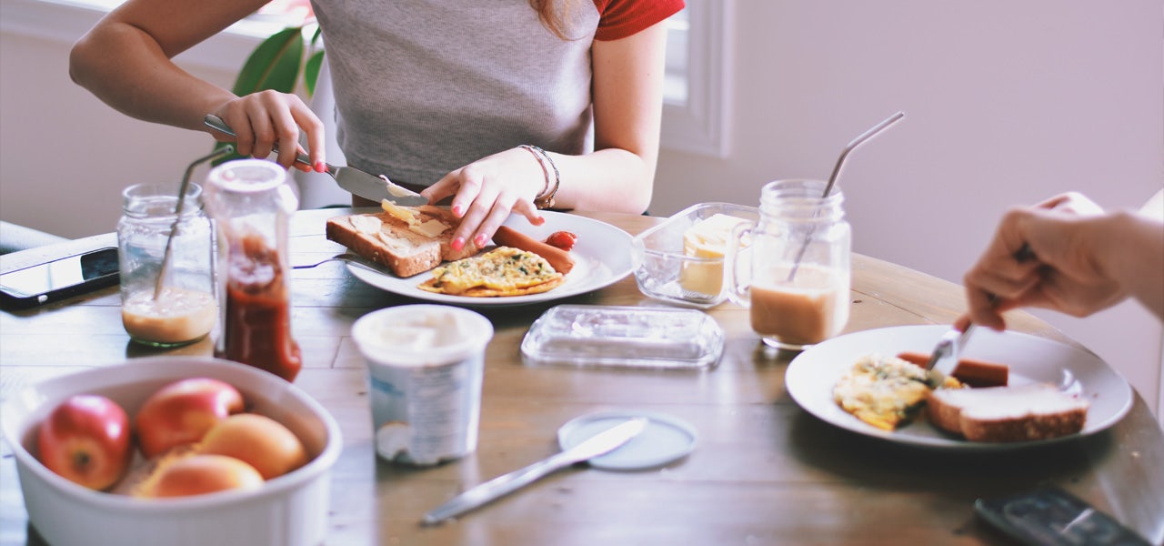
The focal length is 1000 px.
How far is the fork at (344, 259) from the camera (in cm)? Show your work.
Endpoints: (292, 266), (384, 267)
True span ≈ 12.6 cm
Span in the image = √((384 − 292)² + (267 − 266)²) = 92 px
Depth = focal length × true span / span in the image = 1000 × 12.6 / 92 = 137.0 cm
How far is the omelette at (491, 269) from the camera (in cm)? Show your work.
Endpoints: (423, 282), (563, 281)
True span ≈ 18.0 cm
Span in the image = √((563 − 423)² + (282 − 281)²) = 140 px
Depth = focal length × true span / span in the image = 1000 × 18.0 / 140 = 128.6 cm
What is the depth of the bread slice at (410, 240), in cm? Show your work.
Endpoints: (325, 227), (476, 252)
True span ≈ 21.4 cm
Span in the image = √((476 − 325)² + (252 − 227)²) = 153 px
Depth = focal length × true span / span in the image = 1000 × 21.4 / 153 = 139.9 cm
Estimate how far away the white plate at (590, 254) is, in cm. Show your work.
Endpoints: (347, 270), (635, 252)
True span ≈ 40.2 cm
Span in the image = √((635 − 347)² + (270 − 252)²) = 289 px
Depth = focal length × true span / span in the image = 1000 × 40.2 / 289 = 139.1 cm
